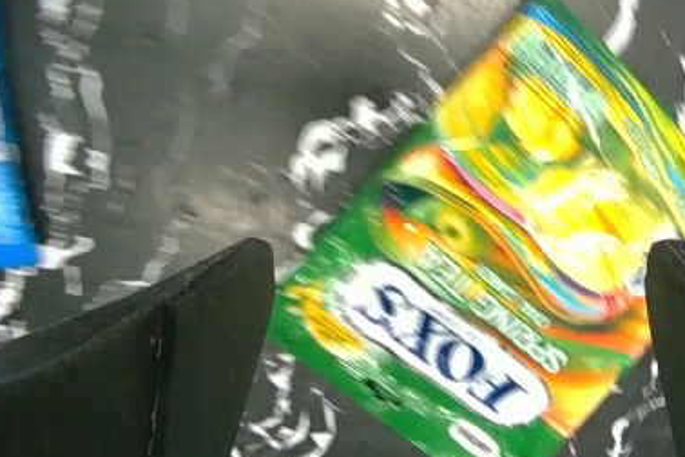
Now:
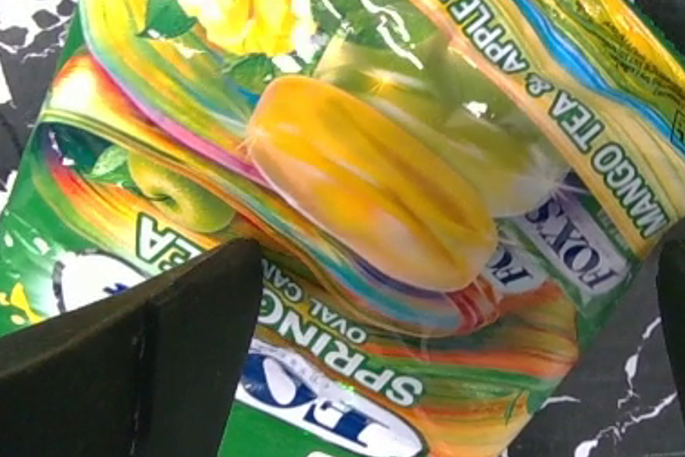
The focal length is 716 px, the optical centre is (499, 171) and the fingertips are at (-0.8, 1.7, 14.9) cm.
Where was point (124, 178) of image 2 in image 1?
[428, 219]
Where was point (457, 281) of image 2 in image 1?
[611, 287]
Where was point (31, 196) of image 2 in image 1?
[359, 225]
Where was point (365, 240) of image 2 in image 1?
[569, 259]
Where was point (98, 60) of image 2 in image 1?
[444, 150]
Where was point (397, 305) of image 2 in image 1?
[574, 301]
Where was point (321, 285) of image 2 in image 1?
[531, 289]
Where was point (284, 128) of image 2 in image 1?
[549, 195]
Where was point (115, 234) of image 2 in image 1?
[409, 252]
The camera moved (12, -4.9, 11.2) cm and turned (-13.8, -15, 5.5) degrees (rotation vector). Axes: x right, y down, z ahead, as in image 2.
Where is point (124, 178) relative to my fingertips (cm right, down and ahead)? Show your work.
Same point in image 1: (428, 219)
Lens distortion: small
Corrected for the turn = (428, 219) rotated by (13.8, 15, -5.5) degrees = (614, 42)
Parallax in x = 614 - 124 = 490 px
Pixels from centre = 614 - 499 = 115 px
Depth = (focal length * move right - pixels from centre * move ahead) / parallax = (716 * 12 - 115 * 11.2) / 490 = (8592 - 1288) / 490 = 7304 / 490 = 14.9 cm
Right of the camera = (x - centre x) * depth / focal length = (124 - 499) * 14.9 / 716 = -7.8 cm
Down from the camera = (y - centre y) * depth / focal length = (178 - 171) * 14.9 / 716 = 0.1 cm
Offset = (right, down, depth) - fingertips = (-7.8, 0.1, 14.9) - (-0.8, 1.7, 14.9) = (-7.0, -1.6, 0.0) cm
Is that point where the fingertips would close? no
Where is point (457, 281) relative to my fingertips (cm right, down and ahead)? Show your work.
Same point in image 1: (611, 287)
Lens distortion: small
Corrected for the turn = (611, 287) rotated by (13.8, 15, -5.5) degrees = (818, 93)
Parallax in x = 818 - 457 = 361 px
Pixels from centre = 818 - 499 = 319 px
Depth = (focal length * move right - pixels from centre * move ahead) / parallax = (716 * 12 - 319 * 11.2) / 361 = (8592 - 3572.8) / 361 = 5019.2 / 361 = 13.9 cm
Right of the camera = (x - centre x) * depth / focal length = (457 - 499) * 13.9 / 716 = -0.8 cm
Down from the camera = (y - centre y) * depth / focal length = (281 - 171) * 13.9 / 716 = 2.1 cm
Offset = (right, down, depth) - fingertips = (-0.8, 2.1, 13.9) - (-0.8, 1.7, 14.9) = (0.0, 0.4, -1.0) cm
Is that point where the fingertips would close? yes
